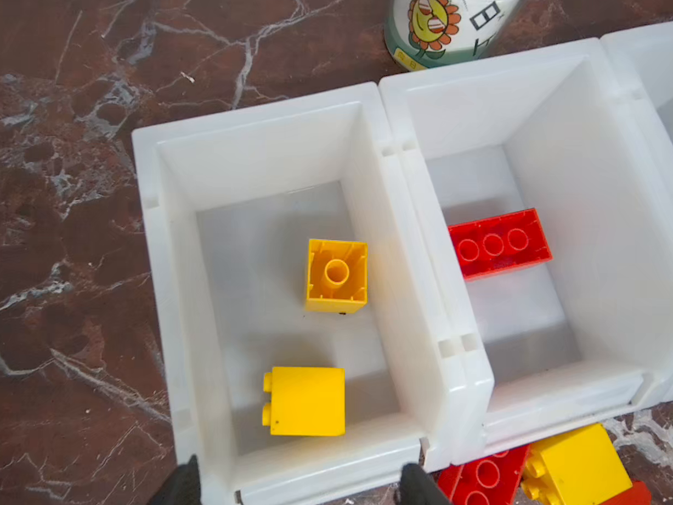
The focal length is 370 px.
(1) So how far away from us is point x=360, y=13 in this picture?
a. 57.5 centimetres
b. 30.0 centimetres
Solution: b
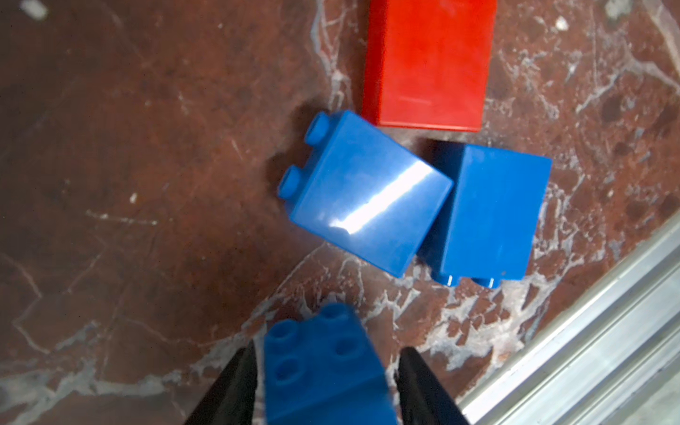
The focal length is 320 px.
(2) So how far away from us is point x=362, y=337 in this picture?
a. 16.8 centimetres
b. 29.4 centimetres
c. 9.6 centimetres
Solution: c
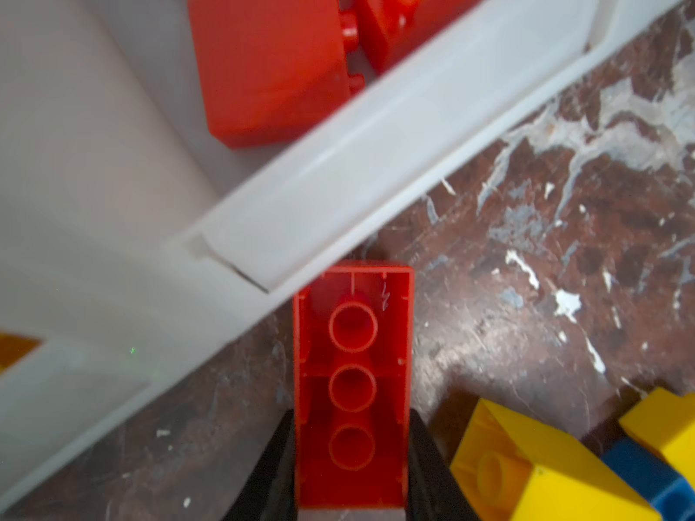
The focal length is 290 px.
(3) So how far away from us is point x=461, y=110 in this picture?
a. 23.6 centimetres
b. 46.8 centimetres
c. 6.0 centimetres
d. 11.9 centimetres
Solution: c
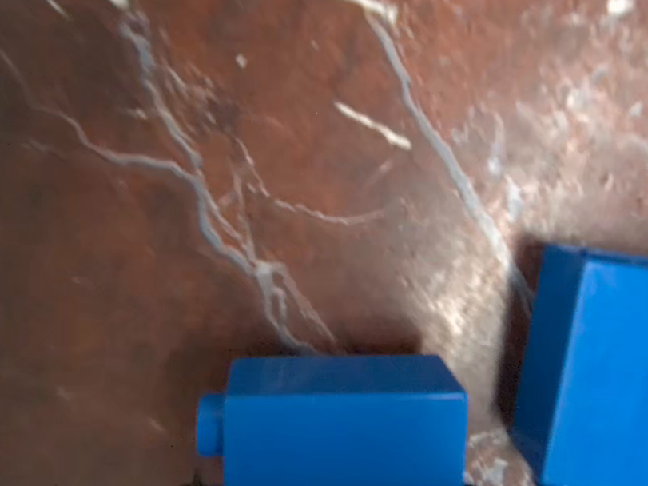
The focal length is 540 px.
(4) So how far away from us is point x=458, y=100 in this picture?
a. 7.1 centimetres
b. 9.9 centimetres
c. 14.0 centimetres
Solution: b
